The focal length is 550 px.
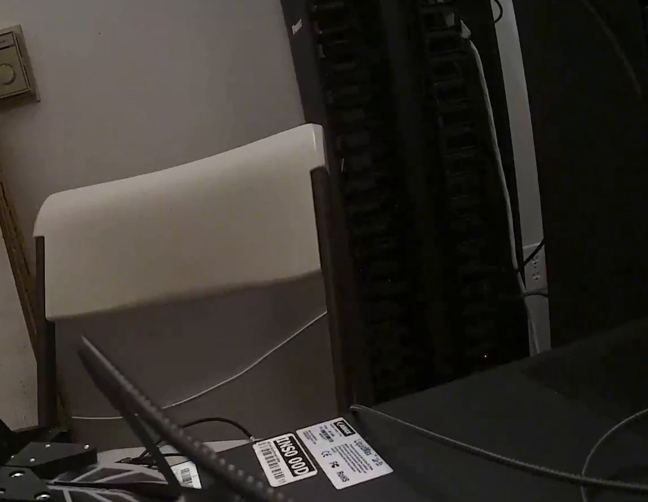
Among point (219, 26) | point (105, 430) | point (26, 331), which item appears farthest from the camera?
point (219, 26)

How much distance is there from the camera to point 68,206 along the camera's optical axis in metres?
0.843

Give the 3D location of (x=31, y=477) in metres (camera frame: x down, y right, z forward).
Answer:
(0.083, -0.109, 0.181)

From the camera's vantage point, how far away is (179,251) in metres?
0.811

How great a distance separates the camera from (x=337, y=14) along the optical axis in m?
1.032

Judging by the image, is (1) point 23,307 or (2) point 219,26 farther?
(2) point 219,26

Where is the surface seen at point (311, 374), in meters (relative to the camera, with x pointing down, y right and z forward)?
(0.254, -0.018, 1.165)

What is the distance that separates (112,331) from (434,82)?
76.0cm

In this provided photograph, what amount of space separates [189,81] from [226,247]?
0.430 metres

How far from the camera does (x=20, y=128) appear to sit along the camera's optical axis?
0.962 metres

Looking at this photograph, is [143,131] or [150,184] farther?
[143,131]

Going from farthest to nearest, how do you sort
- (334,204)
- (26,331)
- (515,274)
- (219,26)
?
(515,274)
(219,26)
(26,331)
(334,204)

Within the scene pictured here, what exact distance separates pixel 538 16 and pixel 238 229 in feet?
1.481

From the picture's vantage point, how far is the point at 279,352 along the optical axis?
1145 millimetres

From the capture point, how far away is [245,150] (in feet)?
2.714

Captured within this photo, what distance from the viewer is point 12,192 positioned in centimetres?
96.0

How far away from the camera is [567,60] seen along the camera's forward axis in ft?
1.571

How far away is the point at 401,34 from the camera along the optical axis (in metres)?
1.037

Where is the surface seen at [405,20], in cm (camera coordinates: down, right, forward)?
(-41.2, 14.7, 104.0)

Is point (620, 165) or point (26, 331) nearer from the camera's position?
point (620, 165)

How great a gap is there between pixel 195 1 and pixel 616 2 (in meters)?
0.832

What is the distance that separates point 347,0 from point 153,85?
383mm

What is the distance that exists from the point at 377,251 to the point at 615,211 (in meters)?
0.646
